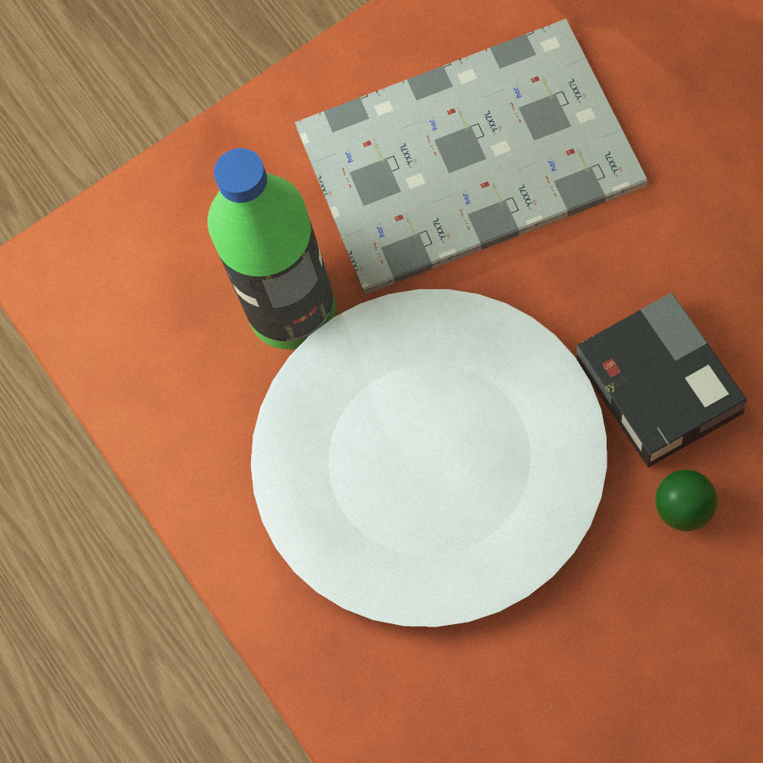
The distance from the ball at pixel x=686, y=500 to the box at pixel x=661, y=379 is 0.088 m.
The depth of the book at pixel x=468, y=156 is 1.183 m.
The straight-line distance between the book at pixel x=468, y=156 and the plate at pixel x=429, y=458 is 0.229 m.
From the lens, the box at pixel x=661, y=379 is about 1.085 m away.
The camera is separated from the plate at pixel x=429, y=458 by 1.107 m.
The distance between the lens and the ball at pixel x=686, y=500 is 1.042 m.
